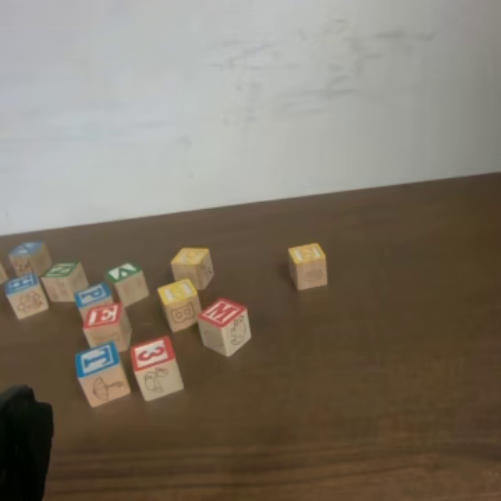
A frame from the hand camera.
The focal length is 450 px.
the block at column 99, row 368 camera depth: 324 millimetres
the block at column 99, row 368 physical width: 31 millimetres
